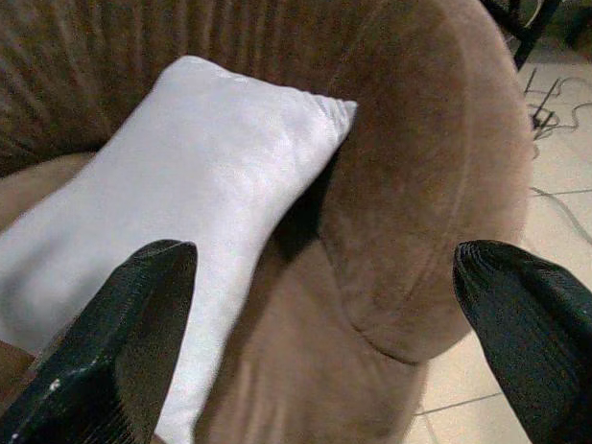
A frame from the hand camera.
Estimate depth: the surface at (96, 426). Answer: I'd estimate 5.9cm.
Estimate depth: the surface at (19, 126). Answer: I'd estimate 53.9cm.
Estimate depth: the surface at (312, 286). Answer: I'd estimate 51.6cm.
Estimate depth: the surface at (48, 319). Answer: I'd estimate 32.4cm.
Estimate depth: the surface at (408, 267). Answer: I'd estimate 40.2cm.
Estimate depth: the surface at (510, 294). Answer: I'd estimate 7.9cm.
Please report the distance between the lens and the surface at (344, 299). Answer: Depth: 50.4cm.
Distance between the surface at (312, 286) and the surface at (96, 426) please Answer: It comes to 46.3cm.
